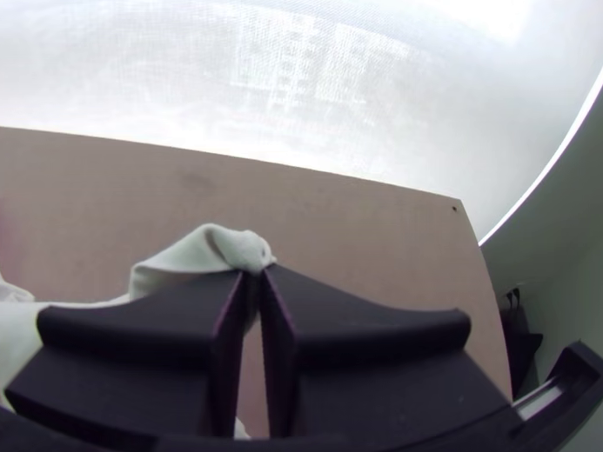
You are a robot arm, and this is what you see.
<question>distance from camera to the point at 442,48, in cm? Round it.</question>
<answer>29 cm</answer>
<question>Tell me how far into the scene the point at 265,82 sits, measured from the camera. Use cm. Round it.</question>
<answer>34 cm</answer>
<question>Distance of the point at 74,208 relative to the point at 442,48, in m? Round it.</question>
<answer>0.43 m</answer>
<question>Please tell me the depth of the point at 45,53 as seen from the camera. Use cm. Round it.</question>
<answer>25 cm</answer>
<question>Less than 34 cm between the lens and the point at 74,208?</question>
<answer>Yep</answer>
